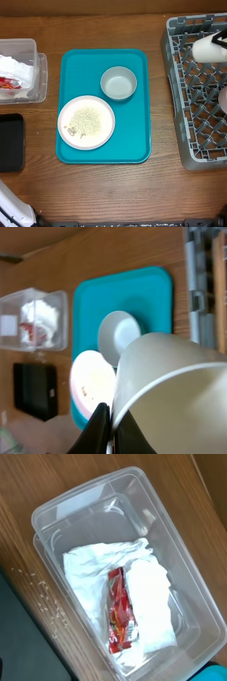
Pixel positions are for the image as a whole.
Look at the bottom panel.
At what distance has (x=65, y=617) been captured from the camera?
0.44 m

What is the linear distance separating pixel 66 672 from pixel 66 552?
0.20 m

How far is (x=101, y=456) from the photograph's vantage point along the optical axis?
48.8 centimetres

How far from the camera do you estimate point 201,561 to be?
52.8cm

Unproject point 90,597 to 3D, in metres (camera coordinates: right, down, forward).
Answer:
(-0.038, 0.051, 0.437)

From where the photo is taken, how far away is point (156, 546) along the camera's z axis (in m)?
0.47

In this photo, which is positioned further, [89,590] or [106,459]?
[106,459]

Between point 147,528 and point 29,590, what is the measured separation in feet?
0.75

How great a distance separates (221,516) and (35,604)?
42.5 centimetres

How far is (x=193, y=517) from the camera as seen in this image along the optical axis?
0.53 m

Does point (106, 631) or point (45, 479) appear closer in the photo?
point (106, 631)

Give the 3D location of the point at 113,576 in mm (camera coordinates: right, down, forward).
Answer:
(1, 16, 427)

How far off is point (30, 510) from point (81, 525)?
0.290ft

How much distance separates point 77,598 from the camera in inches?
16.24

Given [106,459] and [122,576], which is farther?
[106,459]

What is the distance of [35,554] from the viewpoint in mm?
440

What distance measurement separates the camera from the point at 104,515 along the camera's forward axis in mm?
474
